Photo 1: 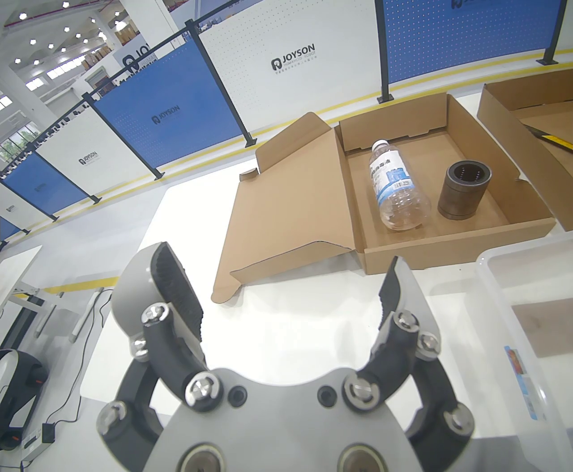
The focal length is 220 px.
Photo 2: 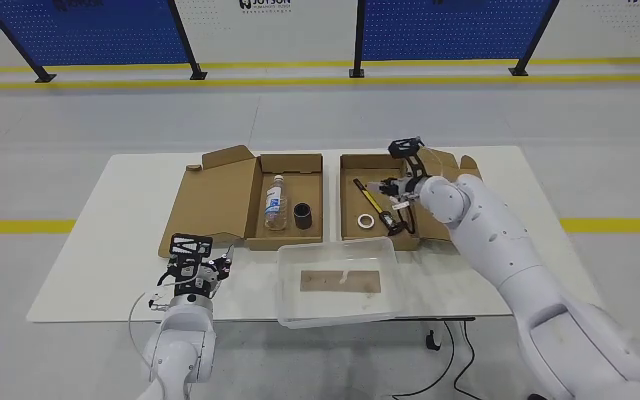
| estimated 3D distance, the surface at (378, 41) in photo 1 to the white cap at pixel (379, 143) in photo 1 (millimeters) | 2105 |
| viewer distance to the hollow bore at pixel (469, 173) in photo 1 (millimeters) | 280 |
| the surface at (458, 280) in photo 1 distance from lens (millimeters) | 267 |
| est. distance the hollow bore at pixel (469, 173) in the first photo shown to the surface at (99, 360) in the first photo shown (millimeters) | 727 |
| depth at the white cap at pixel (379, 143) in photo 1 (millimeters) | 389 |
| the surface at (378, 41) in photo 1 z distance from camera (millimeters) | 1685 |
